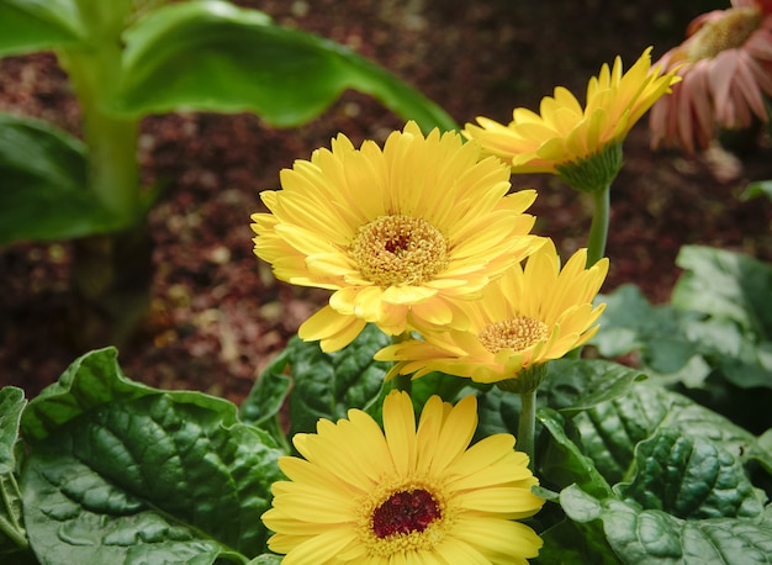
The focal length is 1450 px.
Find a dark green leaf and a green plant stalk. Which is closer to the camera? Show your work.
Dark green leaf: pixel (141, 473), depth ≈ 50.2 cm
Green plant stalk: pixel (106, 131), depth ≈ 84.2 cm
Depths: 50.2 < 84.2
Closer: dark green leaf
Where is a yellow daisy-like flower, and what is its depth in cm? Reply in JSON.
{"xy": [392, 231], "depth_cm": 45.6}
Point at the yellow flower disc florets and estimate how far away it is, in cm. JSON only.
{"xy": [400, 251], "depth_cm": 45.1}
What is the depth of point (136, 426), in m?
0.503
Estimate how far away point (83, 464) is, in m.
0.503
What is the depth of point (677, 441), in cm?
48.6
